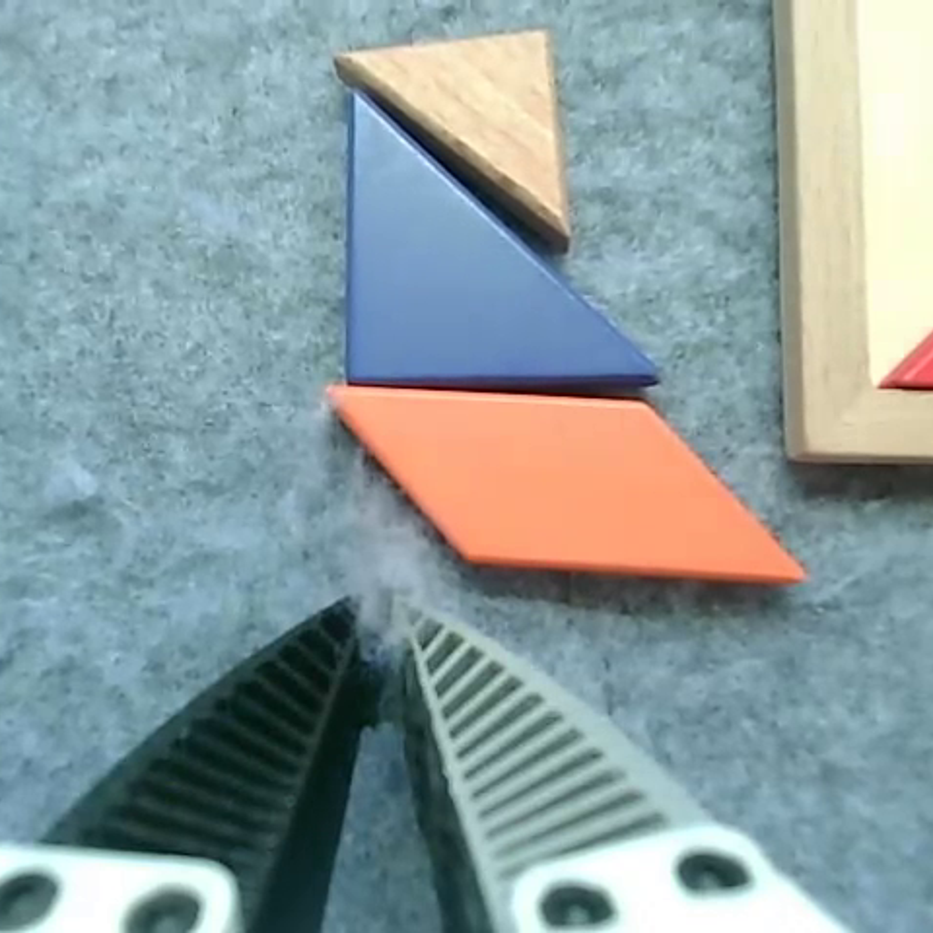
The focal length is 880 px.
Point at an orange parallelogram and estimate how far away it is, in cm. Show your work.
Pixel: (562, 484)
Edge pixels: (560, 571), (571, 396)
Size in pixels = sqrt((571 - 560)**2 + (571 - 396)**2) = 175 px
True size ~ 2.5 cm
Distance from the camera = focal length * true size / size in pixels = 880 * 2.5 / 175 = 12.6 cm
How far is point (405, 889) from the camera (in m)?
0.128
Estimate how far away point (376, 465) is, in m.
0.136
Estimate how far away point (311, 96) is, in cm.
14.5
